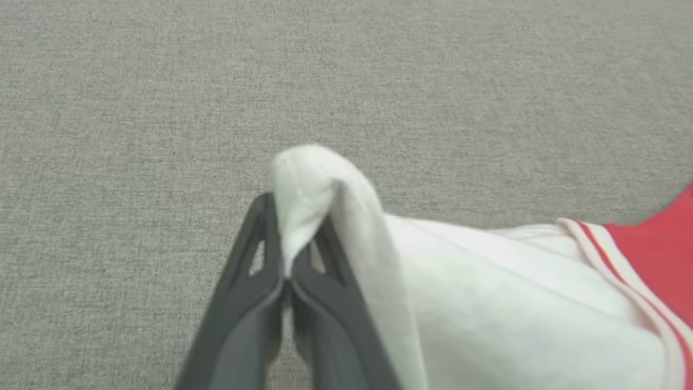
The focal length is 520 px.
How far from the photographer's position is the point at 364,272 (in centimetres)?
9.5

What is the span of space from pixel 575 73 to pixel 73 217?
26.7 cm

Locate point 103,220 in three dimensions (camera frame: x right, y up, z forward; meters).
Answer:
(-0.092, -0.010, 0.185)

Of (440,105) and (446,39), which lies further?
(446,39)

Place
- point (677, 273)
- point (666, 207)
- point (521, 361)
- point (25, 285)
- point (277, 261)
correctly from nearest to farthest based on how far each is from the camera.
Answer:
point (277, 261) < point (521, 361) < point (25, 285) < point (677, 273) < point (666, 207)

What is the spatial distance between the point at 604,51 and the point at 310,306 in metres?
0.311

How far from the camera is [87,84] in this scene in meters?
0.228

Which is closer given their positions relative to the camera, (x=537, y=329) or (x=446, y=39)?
(x=537, y=329)

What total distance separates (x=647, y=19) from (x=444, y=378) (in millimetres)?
350

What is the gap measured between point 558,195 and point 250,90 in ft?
0.479

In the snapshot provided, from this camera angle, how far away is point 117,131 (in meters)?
0.213

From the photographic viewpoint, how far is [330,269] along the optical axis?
0.086 metres

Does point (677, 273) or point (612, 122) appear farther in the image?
point (612, 122)

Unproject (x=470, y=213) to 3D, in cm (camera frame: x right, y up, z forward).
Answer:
(5.0, -0.7, 22.1)

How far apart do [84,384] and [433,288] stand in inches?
4.55

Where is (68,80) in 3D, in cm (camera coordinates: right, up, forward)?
(-13.2, 5.5, 22.8)

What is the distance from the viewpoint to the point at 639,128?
10.93 inches

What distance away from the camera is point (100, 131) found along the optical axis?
21.1 centimetres

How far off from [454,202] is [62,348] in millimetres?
158

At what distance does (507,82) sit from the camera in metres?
0.282

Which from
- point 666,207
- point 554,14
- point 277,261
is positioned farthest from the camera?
point 554,14

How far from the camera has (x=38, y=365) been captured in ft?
0.495

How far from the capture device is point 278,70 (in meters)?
0.258
